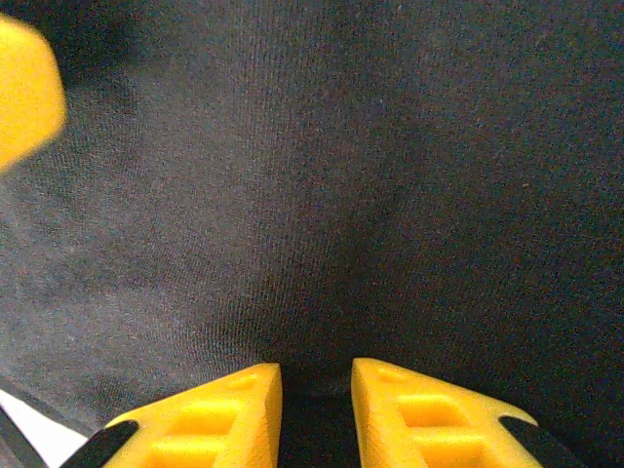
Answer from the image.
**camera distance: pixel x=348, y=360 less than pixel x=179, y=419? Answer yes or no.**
no

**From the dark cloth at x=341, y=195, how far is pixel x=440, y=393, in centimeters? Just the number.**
4.2

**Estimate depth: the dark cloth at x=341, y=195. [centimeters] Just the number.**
7.6

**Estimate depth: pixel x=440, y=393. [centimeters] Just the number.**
7.2

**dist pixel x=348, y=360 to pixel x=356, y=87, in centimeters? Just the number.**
6.1

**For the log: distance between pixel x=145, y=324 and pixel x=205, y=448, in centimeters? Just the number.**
5.3

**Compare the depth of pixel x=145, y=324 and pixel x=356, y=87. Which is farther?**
pixel x=145, y=324

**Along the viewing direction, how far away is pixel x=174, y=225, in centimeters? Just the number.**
8.8

